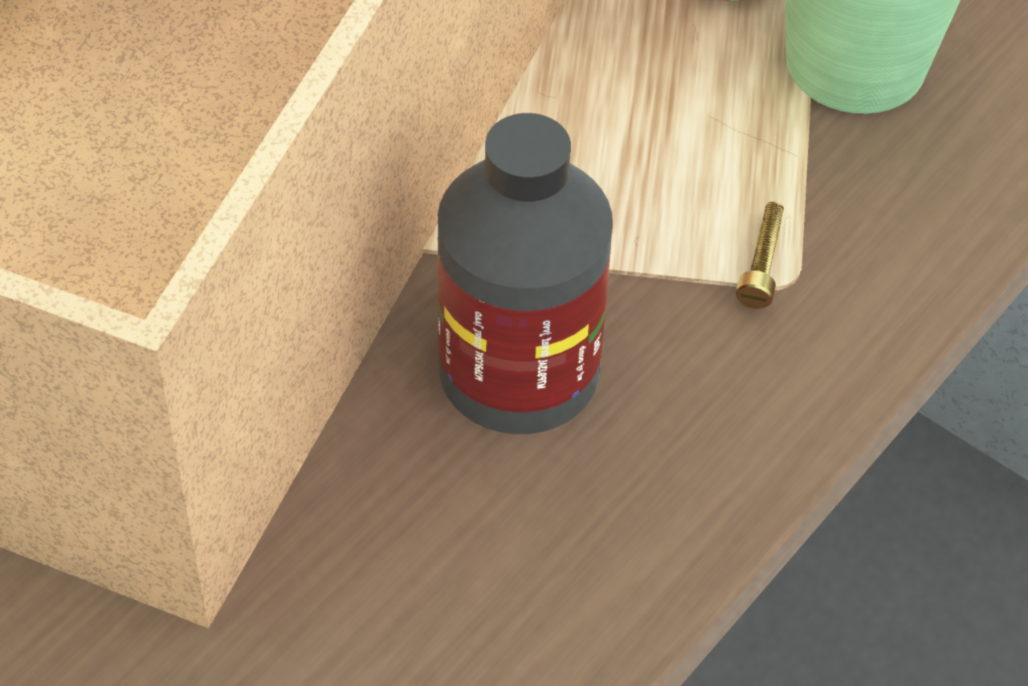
The distance from the camera to the bolt near <758, 277> comes out to 871 mm.
The bolt near <758, 277> and the bottle near <523, 280> sit about 138 mm from each other.
The actual distance between point <525, 345> and point <380, 267> is close to 80 mm.
Point <290, 139> is at a depth of 707 mm.
The straight-line distance between point <290, 139> and point <293, 424> is 140 mm.
The camera is separated from the bottle near <523, 280> by 770 mm.
Point <450, 186> is at a depth of 795 mm.
Point <885, 65> lies at a distance from point <450, 186> of about 224 mm.
